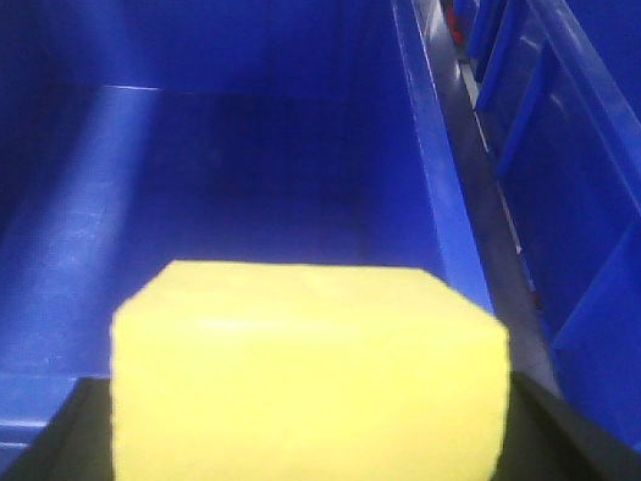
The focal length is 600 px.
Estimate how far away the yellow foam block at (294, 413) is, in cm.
7.6
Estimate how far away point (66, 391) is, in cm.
20.1
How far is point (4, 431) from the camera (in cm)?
19.7
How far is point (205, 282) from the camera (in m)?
0.089
